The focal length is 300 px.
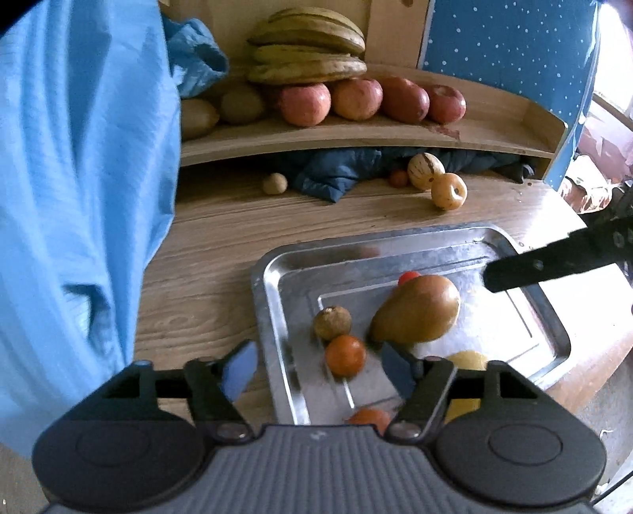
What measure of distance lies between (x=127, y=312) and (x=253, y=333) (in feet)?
0.345

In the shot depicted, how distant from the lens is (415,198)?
1.169ft

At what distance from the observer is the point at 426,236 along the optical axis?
295 mm

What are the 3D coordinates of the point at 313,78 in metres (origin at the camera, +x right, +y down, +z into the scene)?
(-0.007, -0.213, 0.265)

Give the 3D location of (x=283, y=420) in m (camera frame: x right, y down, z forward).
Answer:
(-0.024, 0.095, 0.175)

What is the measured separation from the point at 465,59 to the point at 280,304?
1.564 ft

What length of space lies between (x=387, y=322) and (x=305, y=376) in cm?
7.4

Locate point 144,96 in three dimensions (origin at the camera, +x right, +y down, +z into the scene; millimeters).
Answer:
(-156, -160, 192)

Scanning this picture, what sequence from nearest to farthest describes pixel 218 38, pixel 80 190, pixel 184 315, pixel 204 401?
pixel 204 401 < pixel 80 190 < pixel 184 315 < pixel 218 38

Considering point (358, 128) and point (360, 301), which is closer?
point (360, 301)

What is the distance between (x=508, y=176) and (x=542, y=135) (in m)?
0.148

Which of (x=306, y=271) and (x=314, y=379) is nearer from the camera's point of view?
(x=314, y=379)

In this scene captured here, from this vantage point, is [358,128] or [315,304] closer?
[315,304]

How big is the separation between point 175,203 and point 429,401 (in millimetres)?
347

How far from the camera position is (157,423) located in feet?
0.185

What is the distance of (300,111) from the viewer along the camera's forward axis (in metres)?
0.288

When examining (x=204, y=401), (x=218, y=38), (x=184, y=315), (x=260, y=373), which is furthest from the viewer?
(x=218, y=38)

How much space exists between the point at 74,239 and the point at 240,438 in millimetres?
162

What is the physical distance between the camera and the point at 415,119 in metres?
0.342

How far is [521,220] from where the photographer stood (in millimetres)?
356

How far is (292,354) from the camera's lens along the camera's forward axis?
0.723 ft

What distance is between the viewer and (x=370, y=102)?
31.0 centimetres

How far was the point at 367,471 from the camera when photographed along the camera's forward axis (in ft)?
0.156
